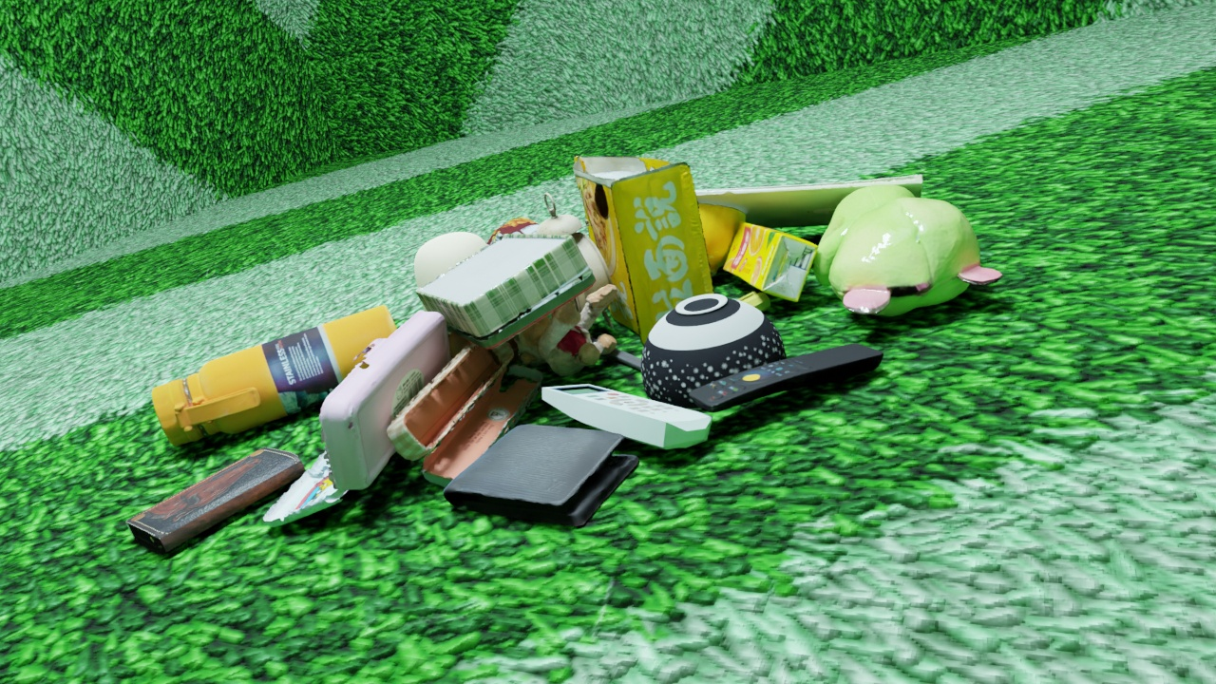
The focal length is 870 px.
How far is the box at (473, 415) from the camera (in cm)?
71.4
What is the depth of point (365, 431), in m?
0.666
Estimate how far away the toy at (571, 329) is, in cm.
80.6
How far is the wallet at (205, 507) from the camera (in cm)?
70.2
